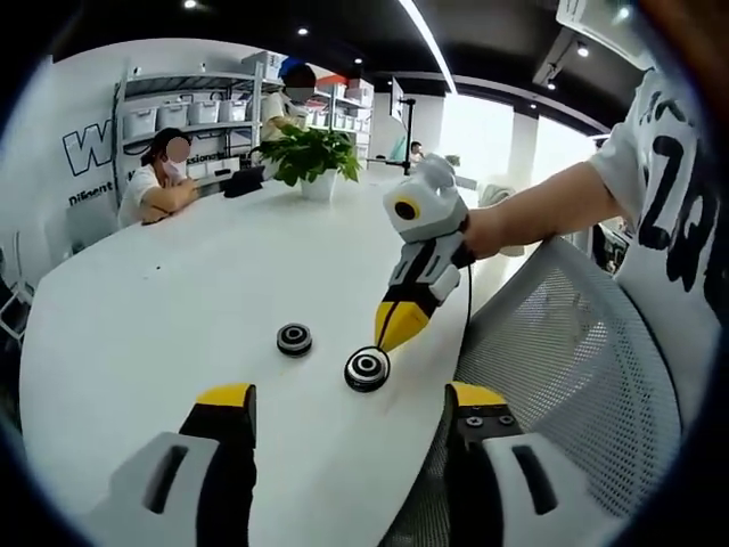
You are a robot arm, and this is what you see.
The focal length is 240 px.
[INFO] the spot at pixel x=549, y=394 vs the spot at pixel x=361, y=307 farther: The spot at pixel x=361, y=307
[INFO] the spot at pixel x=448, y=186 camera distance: 21.4 centimetres
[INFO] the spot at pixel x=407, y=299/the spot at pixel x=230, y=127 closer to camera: The spot at pixel x=407, y=299
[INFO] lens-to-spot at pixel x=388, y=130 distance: 467.0 centimetres
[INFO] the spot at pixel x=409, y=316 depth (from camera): 19.8 centimetres
